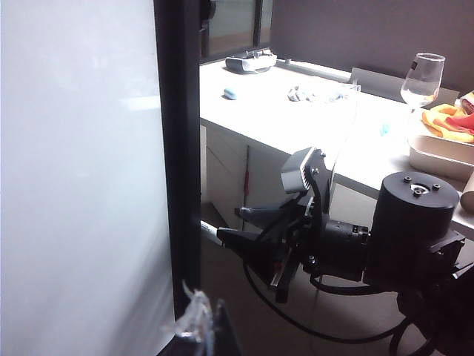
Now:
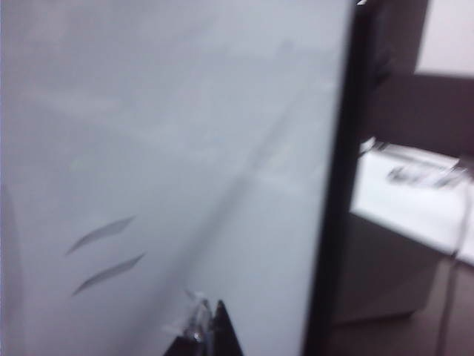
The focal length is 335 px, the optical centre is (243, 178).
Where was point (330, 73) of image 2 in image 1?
[136, 13]
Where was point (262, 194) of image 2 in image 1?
[73, 164]
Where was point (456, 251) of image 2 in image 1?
[335, 165]
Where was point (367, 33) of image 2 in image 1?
out of view
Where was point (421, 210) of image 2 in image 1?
[312, 127]
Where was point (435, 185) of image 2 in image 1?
[331, 99]
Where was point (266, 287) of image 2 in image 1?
[112, 248]
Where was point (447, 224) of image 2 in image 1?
[333, 139]
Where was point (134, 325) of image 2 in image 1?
out of view
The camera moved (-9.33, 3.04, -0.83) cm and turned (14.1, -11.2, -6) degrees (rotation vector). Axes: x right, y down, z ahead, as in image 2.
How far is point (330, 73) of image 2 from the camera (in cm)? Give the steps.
Match in image 1: (136, 13)
Lens distortion: small
With the camera's turn undone = (136, 13) rotated by (-14.1, 11.2, 6) degrees = (222, 104)
Disparity in x = 222 − 330 = -108 px
Pixels from centre = 222 − 243 = -21 px
Depth = (focal length × move right − pixels from centre × move ahead) / disparity = (335 × (-9.33) − (-21) × (-0.83)) / (-108) = (-3125.55 − 17.43) / (-108) = -3142.98 / (-108) = 29.1 cm
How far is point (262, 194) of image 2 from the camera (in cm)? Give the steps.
Match in image 1: (73, 164)
Lens distortion: small
With the camera's turn undone = (73, 164) rotated by (-14.1, 11.2, 6) degrees = (145, 232)
Disparity in x = 145 − 262 = -117 px
Pixels from centre = 145 − 243 = -98 px
Depth = (focal length × move right − pixels from centre × move ahead) / disparity = (335 × (-9.33) − (-98) × (-0.83)) / (-117) = (-3125.55 − 81.34) / (-117) = -3206.89 / (-117) = 27.4 cm
